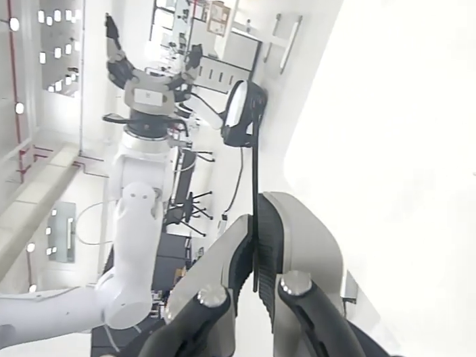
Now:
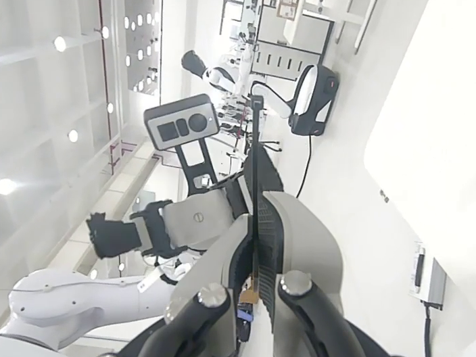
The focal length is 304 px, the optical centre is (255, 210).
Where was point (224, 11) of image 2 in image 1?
[154, 18]
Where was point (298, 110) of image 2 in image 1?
[229, 122]
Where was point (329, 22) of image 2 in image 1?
[257, 42]
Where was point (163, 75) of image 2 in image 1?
[86, 76]
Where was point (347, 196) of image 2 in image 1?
hidden
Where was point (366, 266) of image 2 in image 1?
hidden
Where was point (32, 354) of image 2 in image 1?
out of view
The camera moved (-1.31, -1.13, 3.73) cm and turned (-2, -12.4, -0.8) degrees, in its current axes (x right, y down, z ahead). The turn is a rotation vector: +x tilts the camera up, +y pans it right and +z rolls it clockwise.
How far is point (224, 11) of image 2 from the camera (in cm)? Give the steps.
Match in image 1: (154, 18)
Lens distortion: small
Corrected for the turn = (154, 18) rotated by (2, 12.4, 0.8) degrees = (224, 11)
Parallax in x = 224 - 224 = 0 px, too small to triangulate
Estimated depth ~ 681.4 cm
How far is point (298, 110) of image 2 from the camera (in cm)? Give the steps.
Match in image 1: (229, 122)
Lens distortion: small
Corrected for the turn = (229, 122) rotated by (2, 12.4, 0.8) degrees = (297, 110)
Parallax in x = 297 - 298 = -1 px, too small to triangulate
Estimated depth ~ 290.6 cm
